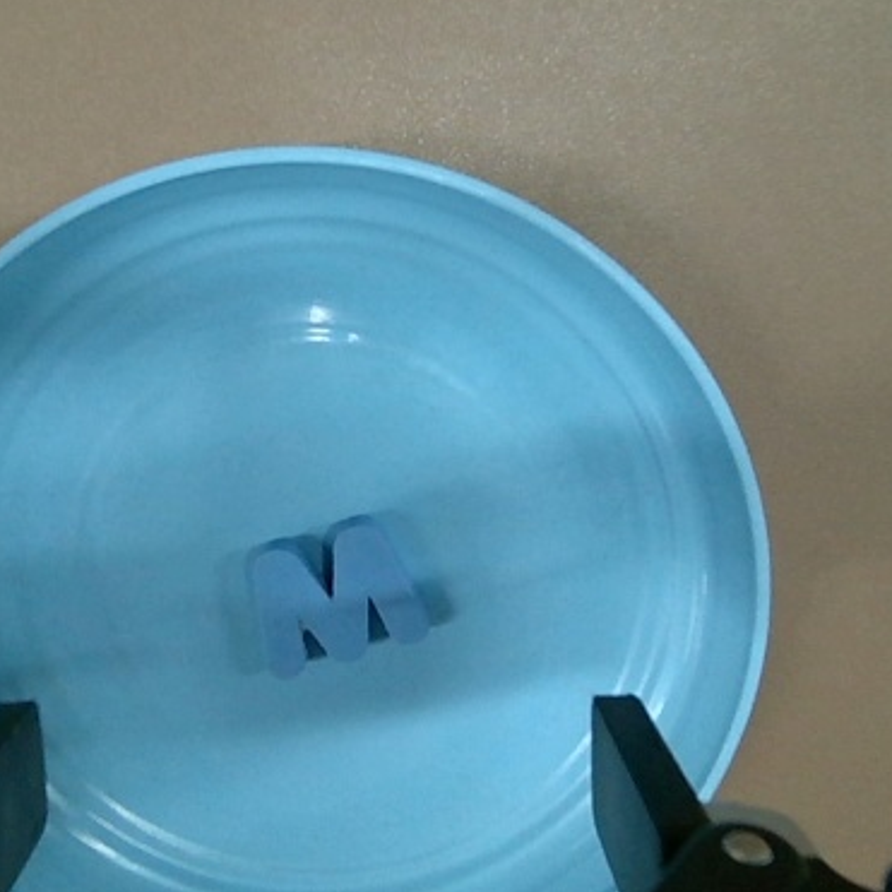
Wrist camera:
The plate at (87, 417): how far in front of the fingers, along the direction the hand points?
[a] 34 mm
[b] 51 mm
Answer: [b]
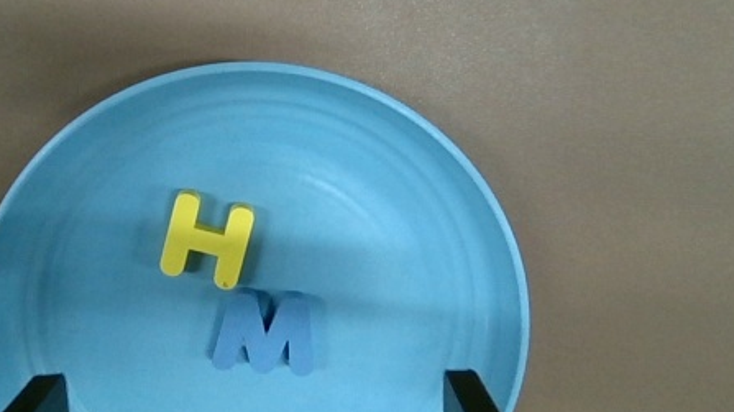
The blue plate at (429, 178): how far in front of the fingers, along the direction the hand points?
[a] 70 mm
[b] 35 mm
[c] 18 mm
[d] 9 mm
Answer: [a]
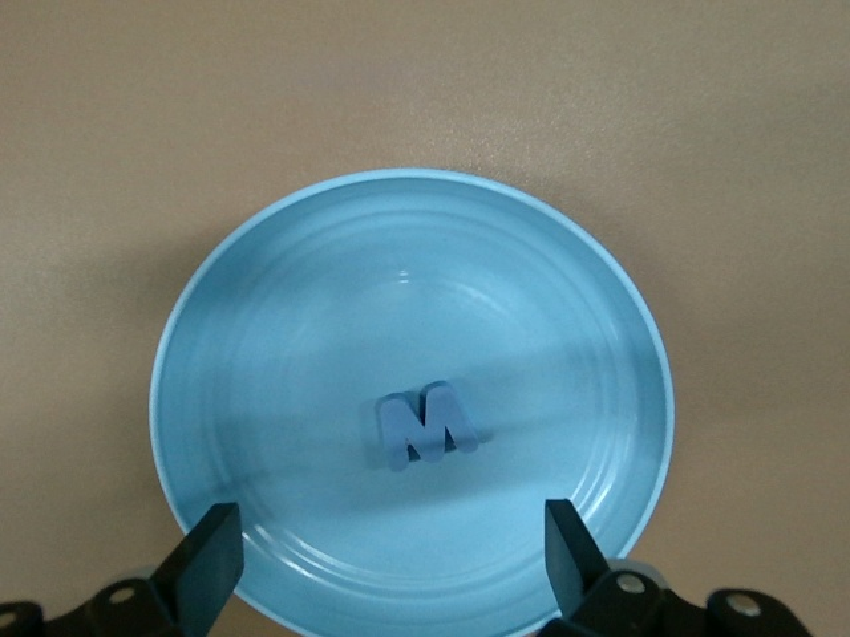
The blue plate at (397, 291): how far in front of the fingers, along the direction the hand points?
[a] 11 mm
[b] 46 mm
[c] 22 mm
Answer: [b]
